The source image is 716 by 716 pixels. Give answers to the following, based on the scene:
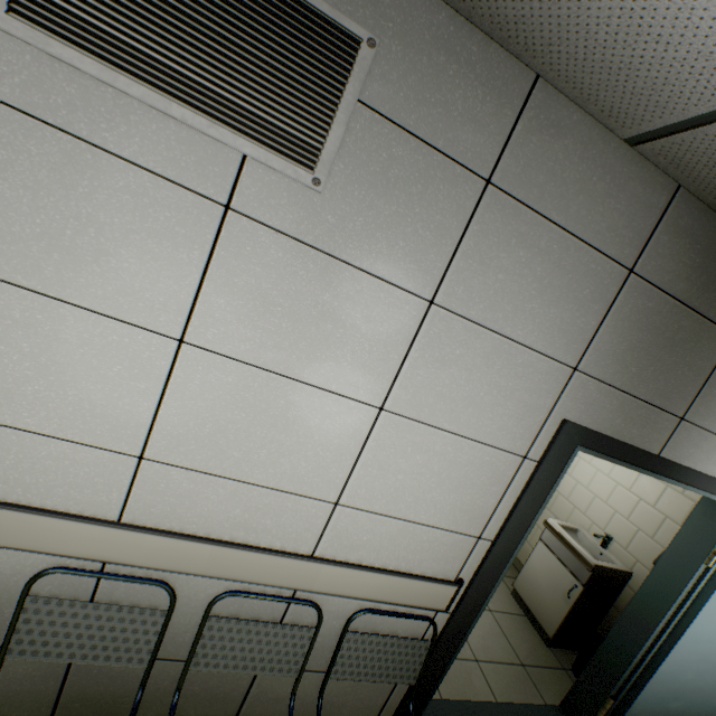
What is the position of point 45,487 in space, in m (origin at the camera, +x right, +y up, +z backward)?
(-1.14, -0.47, -1.31)

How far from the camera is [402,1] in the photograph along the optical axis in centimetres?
113

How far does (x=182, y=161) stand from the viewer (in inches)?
44.1

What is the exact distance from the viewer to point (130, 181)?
1106 millimetres

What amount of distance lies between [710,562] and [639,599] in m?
0.56

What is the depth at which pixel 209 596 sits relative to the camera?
1.60 meters

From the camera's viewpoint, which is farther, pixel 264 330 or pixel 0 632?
pixel 0 632

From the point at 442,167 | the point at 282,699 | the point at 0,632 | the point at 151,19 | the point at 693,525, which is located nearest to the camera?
the point at 151,19

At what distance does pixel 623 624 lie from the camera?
2625 mm

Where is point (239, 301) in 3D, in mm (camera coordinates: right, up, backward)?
(-420, 201, -1274)

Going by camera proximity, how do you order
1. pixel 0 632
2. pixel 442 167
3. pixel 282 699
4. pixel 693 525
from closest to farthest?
pixel 442 167 < pixel 0 632 < pixel 282 699 < pixel 693 525

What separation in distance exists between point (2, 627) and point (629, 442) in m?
2.96

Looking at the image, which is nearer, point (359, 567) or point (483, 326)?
point (483, 326)

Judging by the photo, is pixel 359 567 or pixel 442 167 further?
pixel 359 567

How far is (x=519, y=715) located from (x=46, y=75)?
14.0ft

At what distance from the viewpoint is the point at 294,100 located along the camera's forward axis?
3.69ft

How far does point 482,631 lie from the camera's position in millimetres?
3254

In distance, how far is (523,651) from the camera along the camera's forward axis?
3.23m

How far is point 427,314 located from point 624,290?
0.95 metres

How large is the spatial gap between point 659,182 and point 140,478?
242 cm

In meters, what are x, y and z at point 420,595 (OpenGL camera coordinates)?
(0.32, -1.21, -1.82)

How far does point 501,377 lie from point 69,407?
169 centimetres

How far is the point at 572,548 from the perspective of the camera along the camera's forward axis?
134 inches
